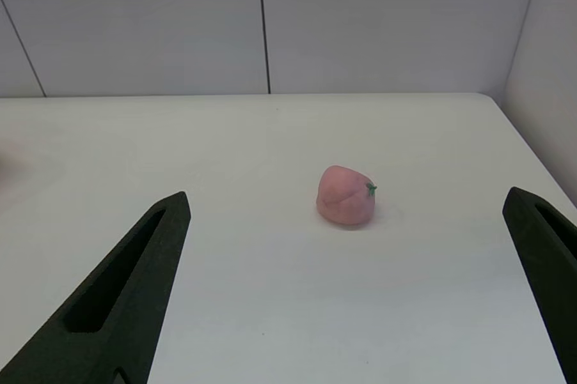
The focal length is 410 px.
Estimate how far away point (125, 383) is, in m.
0.08
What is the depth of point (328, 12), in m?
0.58
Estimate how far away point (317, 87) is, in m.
0.65
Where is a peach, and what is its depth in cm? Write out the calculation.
Location: (345, 195)
Edges: (317, 192), (375, 202)
Size in the image = √((375 − 317)² + (202 − 192)²) = 59 px
True size ≈ 5.4 cm
Distance from the camera = focal length × true size ÷ size in the image = 410 × 5.4 ÷ 59 = 37.5 cm
